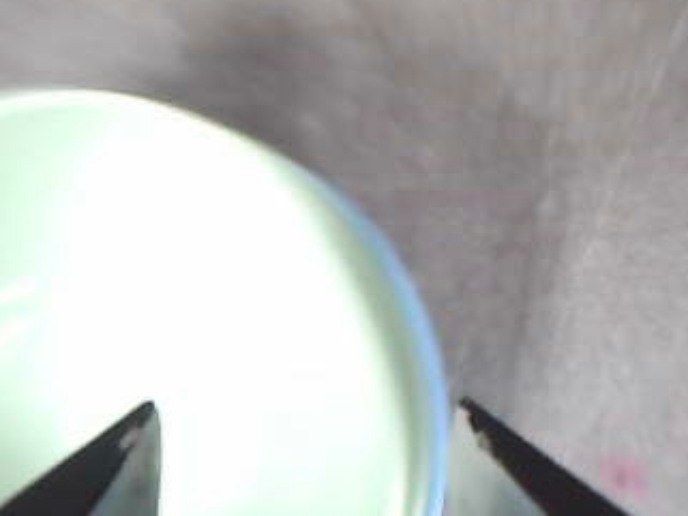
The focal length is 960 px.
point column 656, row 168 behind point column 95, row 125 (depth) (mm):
40
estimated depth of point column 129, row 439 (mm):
114
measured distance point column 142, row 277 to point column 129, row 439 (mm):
125
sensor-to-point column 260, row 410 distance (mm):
231
